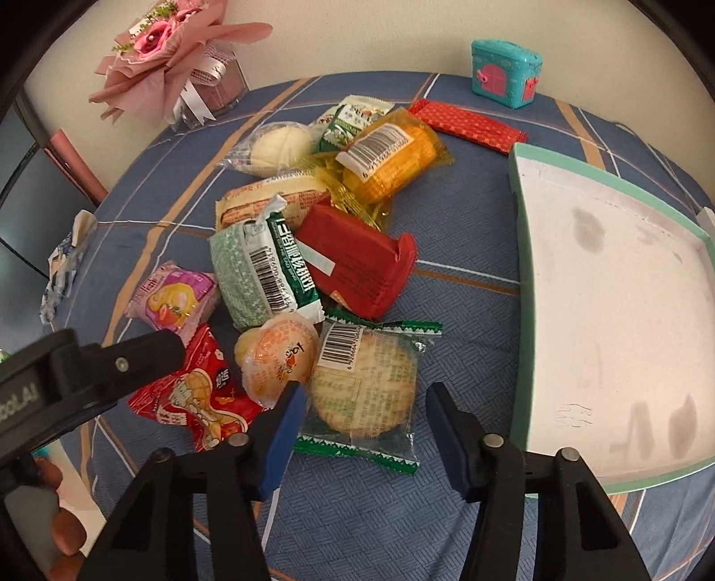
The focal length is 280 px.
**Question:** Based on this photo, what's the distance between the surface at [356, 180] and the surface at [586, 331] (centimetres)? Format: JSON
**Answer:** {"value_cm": 16.9}

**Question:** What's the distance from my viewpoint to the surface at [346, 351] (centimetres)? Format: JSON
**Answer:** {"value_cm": 12.8}

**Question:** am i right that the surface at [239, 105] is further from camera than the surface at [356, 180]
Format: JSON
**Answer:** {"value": true}

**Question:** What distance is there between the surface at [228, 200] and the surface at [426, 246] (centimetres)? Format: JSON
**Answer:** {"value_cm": 13.9}

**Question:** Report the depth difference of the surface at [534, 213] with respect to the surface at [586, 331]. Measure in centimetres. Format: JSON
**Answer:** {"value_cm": 3.6}

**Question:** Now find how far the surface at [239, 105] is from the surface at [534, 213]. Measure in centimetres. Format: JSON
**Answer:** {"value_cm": 50.6}

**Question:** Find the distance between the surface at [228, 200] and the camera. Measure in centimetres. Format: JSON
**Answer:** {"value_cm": 16.3}

